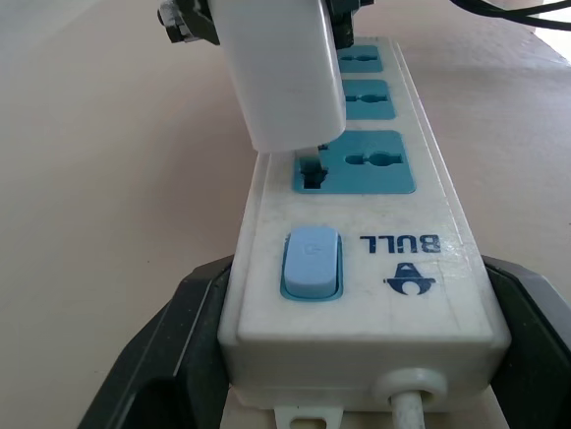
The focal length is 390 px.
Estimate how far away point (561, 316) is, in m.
0.067
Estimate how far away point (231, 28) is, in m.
0.074
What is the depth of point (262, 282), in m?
0.079
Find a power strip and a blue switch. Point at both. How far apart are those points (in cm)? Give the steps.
Power strip: pixel (411, 320), depth ≈ 7.4 cm
Blue switch: pixel (311, 263), depth ≈ 7.9 cm
Difference across the image ≈ 2.2 cm
Depth difference = 7.9 - 7.4 = 0.5 cm
Straight-line distance = √(difference across the image² + depth difference²) = √(2.2² + 0.5²) = 2.3 cm
